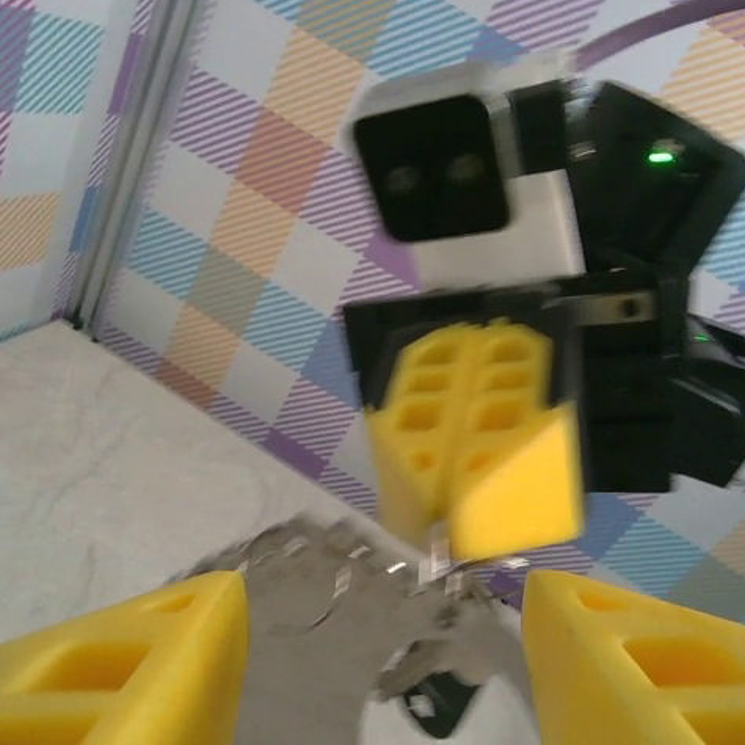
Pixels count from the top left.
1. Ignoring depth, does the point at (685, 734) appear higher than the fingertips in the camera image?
No.
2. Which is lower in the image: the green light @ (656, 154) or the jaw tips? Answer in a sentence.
The jaw tips are lower in the image.
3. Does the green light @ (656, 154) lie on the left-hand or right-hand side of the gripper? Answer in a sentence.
Pretty sure it's right.
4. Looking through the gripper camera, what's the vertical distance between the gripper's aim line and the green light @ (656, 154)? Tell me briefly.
A correction of 0.045 metres up.
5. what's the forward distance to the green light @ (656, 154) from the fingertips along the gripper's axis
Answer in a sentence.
That'd be 0.167 metres.
